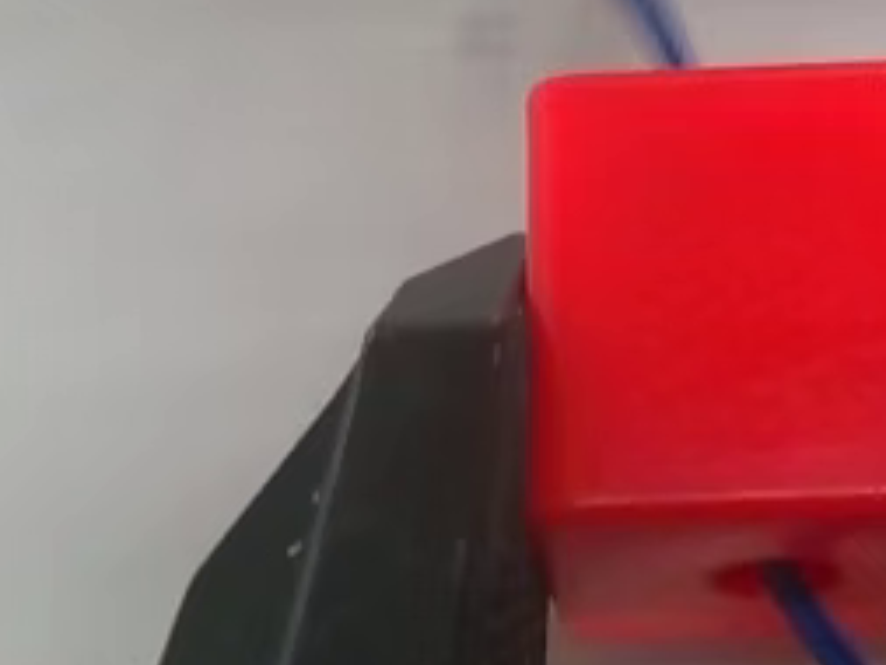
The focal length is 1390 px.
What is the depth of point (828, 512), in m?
0.075
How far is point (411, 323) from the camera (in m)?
0.079
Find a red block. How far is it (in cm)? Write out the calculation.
Location: (779, 334)
Edges: (775, 67), (791, 554)
Size in the image = √((791 − 775)² + (554 − 67)²) = 487 px
True size ≈ 3.0 cm
Depth = focal length × true size / size in the image = 1390 × 3.0 / 487 = 8.6 cm
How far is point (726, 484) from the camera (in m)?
0.075
